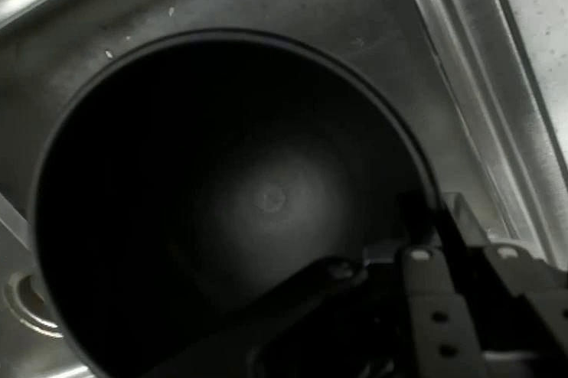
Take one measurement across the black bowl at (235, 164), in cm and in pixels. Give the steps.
Actual size ~ 11.6 cm
Opposite edges: (39, 264), (373, 90)
Size in pixels = sqrt((373 - 39)**2 + (264 - 90)**2) = 377 px
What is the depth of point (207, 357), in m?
0.096
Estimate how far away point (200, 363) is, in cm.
9.4
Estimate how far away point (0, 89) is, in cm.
46.2
